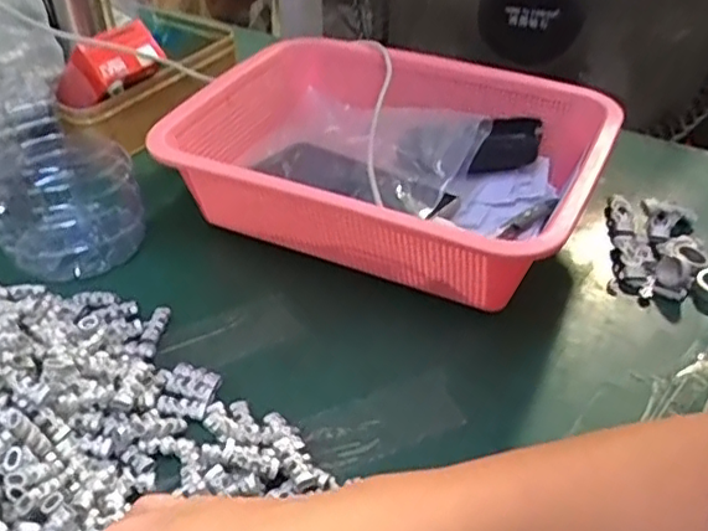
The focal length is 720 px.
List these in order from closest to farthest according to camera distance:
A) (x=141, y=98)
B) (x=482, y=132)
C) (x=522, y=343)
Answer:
(x=522, y=343) < (x=482, y=132) < (x=141, y=98)

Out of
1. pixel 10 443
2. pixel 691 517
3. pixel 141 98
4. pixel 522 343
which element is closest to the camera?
pixel 691 517

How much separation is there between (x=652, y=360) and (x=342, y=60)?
1.124 ft

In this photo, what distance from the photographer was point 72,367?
15.92 inches

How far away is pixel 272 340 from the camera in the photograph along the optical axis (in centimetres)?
46.2

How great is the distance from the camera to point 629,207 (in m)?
0.547

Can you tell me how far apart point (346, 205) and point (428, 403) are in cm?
12.9

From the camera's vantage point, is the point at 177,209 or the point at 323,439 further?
the point at 177,209

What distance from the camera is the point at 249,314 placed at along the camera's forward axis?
48.1cm

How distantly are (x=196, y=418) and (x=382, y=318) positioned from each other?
0.138m

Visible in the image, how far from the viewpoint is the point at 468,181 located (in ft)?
1.755

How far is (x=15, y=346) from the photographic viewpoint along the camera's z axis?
39.9cm

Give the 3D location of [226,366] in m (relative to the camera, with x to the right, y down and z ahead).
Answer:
(-0.081, 0.064, 0.457)

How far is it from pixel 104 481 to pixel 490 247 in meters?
0.241

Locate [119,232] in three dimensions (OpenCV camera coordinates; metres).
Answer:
(-0.174, -0.024, 0.537)

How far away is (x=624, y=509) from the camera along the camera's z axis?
0.293m

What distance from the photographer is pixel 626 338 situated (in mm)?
468

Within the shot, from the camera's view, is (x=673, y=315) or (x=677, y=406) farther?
(x=673, y=315)

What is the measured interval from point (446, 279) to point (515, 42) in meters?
0.308

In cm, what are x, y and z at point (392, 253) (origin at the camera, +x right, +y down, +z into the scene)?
(2.5, -0.8, 46.3)

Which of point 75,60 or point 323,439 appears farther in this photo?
point 75,60

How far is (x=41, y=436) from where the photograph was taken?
1.225 feet

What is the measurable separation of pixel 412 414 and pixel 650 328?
0.572ft
